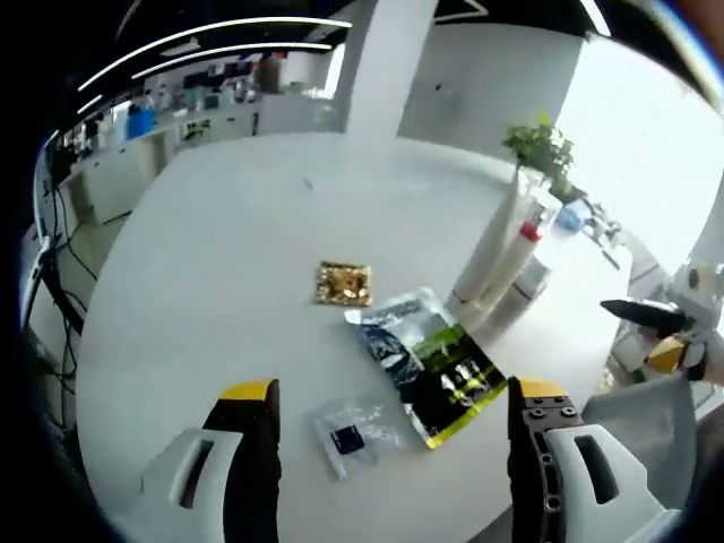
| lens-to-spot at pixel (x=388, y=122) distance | 243.6 cm |
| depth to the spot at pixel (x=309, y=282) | 27.1 cm |
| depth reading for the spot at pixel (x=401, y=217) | 42.6 cm |
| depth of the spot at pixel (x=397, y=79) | 199.9 cm |
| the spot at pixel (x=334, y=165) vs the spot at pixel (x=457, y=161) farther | the spot at pixel (x=457, y=161) |
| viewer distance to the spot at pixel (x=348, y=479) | 13.5 cm |
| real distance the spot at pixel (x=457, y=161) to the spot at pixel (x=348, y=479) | 109.2 cm |
